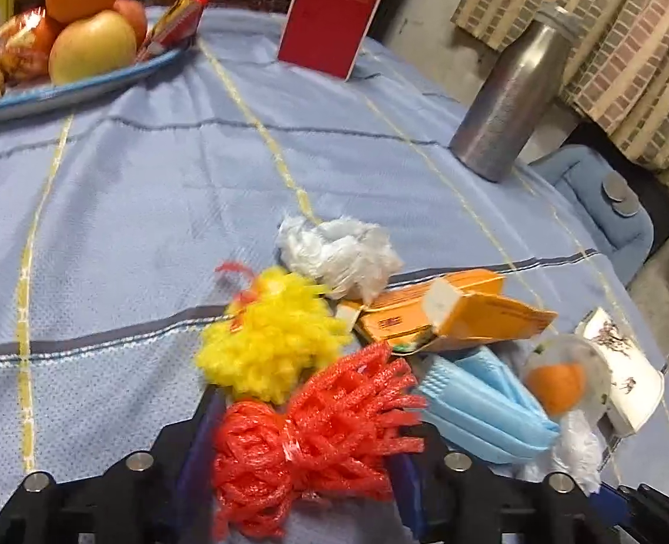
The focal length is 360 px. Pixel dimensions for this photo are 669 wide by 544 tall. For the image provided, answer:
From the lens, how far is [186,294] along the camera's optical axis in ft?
0.491

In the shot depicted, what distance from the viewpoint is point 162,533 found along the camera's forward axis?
54mm

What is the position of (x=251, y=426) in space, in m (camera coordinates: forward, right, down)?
(0.098, -0.024, 0.045)

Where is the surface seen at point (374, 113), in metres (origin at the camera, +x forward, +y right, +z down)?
(0.366, 0.046, -0.172)

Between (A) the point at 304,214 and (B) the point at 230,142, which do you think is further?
(B) the point at 230,142

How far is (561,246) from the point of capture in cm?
33.4

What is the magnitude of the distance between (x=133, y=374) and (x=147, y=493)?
6.9 centimetres

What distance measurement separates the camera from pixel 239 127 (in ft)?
0.838

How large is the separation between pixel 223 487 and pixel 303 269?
0.318 feet

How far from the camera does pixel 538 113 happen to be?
1.017ft

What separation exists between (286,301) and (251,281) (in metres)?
0.049

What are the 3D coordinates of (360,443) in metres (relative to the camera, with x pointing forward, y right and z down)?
(0.089, 0.008, 0.045)

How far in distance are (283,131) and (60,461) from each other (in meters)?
0.264

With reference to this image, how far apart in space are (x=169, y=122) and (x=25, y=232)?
138 mm

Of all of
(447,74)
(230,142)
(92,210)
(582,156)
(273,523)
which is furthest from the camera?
(447,74)

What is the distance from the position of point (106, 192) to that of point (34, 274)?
65mm

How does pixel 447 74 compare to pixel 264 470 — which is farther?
pixel 447 74

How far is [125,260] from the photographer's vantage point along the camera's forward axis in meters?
0.148

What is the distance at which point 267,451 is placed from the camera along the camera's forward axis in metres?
0.092

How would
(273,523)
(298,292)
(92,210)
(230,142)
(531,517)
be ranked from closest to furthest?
(531,517) < (273,523) < (298,292) < (92,210) < (230,142)

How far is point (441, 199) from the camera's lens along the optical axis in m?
0.290

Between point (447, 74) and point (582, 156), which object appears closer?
point (582, 156)

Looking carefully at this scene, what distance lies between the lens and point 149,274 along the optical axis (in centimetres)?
14.8
